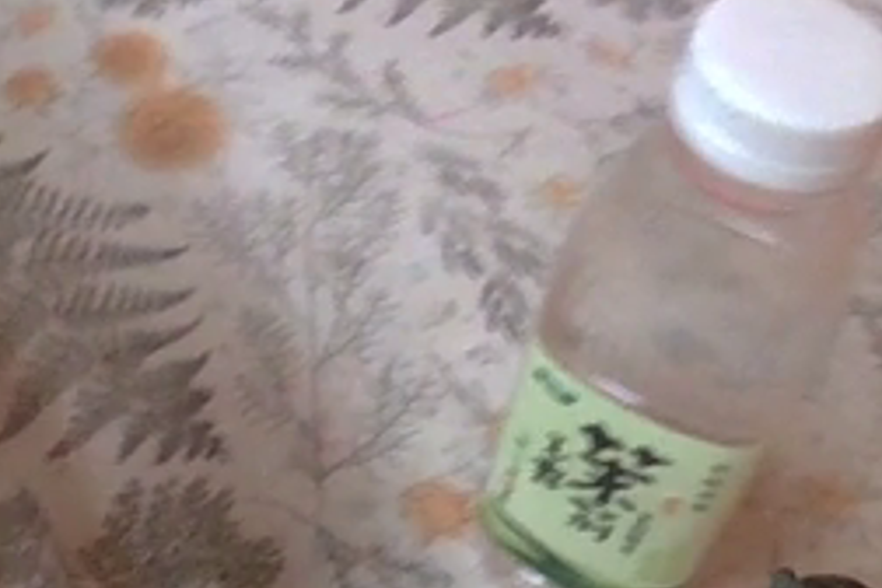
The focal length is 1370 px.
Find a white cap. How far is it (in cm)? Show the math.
Position in the image: (785, 89)
Opposite edges: (692, 28), (861, 141)
Size in pixels = sqrt((861 - 692)^2 + (141 - 28)^2) = 203 px
Actual size: about 3.6 cm
Depth = focal length * actual size / size in pixels = 1370 * 3.6 / 203 = 24.3 cm
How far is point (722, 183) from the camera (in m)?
0.254
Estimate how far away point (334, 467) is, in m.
0.414
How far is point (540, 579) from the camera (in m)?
0.393
